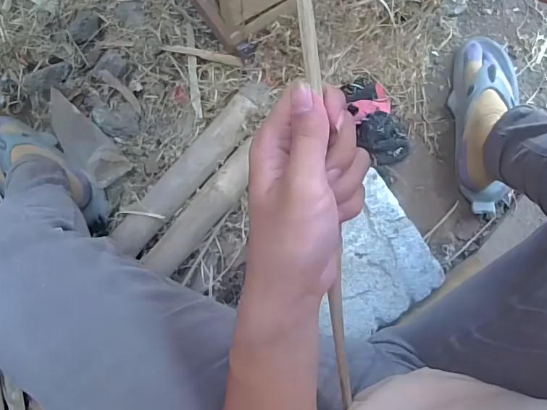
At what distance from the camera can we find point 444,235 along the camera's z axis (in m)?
0.675

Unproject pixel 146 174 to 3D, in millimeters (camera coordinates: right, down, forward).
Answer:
(-205, -49, 698)

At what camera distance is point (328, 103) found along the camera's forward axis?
24.5cm

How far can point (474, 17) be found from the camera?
716mm

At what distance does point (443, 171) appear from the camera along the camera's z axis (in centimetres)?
68.2

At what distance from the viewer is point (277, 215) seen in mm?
231

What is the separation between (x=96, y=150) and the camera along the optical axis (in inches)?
26.20

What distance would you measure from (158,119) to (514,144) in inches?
21.07

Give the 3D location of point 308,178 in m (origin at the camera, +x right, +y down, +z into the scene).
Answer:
(0.018, -0.014, 0.226)

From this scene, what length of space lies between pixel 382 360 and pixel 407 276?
15.2 centimetres

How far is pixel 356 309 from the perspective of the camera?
571 millimetres

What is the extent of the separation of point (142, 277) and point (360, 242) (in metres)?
0.327

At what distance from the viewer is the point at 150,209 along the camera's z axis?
2.080 feet

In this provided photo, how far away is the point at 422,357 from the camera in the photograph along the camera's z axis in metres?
0.440

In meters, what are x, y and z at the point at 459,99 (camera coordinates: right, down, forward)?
(0.296, -0.171, 0.657)
